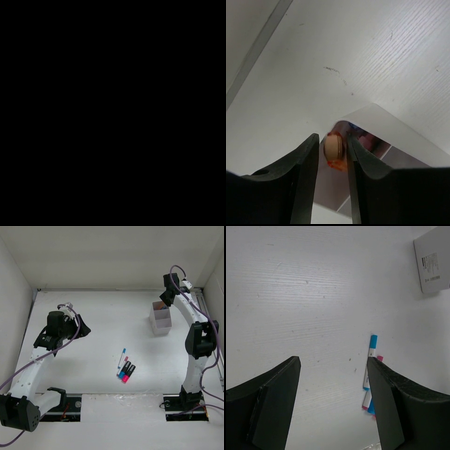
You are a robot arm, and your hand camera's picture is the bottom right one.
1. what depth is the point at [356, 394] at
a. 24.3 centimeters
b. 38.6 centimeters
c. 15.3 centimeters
b. 38.6 centimeters
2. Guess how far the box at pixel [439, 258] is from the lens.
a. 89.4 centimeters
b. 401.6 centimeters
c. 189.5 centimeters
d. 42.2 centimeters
d. 42.2 centimeters
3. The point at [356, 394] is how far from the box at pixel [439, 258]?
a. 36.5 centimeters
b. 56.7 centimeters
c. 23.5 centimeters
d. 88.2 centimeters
a. 36.5 centimeters
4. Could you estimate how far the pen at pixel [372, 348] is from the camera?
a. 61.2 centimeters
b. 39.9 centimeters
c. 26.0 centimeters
b. 39.9 centimeters
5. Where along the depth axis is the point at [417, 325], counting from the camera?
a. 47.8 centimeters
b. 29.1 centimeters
a. 47.8 centimeters
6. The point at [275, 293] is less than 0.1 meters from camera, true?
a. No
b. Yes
a. No
